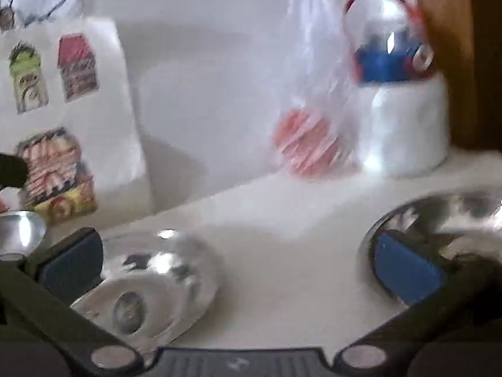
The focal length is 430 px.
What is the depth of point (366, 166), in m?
0.453
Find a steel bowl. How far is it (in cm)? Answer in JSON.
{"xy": [18, 232], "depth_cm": 36.8}
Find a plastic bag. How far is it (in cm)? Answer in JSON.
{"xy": [313, 137], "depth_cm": 44.2}
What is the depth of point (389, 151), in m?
0.423
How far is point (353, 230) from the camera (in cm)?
36.2
